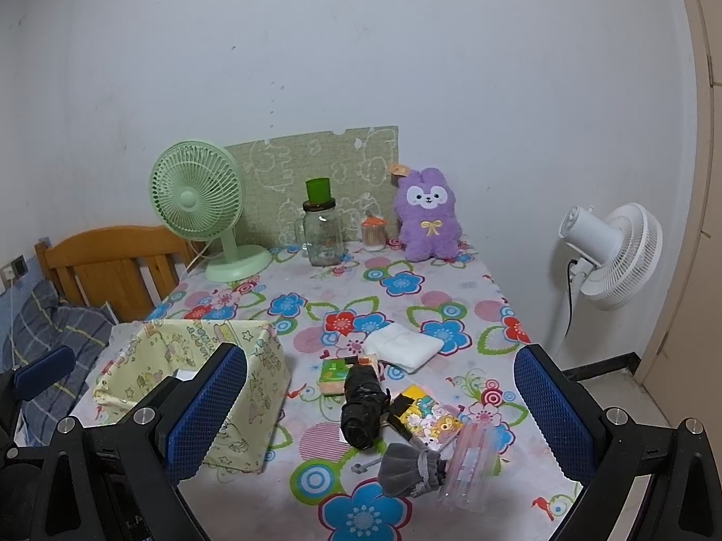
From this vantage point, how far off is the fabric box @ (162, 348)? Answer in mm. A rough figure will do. 365 millimetres
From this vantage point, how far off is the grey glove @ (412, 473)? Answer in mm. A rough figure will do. 235 millimetres
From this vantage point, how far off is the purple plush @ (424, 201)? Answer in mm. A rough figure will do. 690 millimetres
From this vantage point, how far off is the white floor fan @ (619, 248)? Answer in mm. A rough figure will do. 622 millimetres
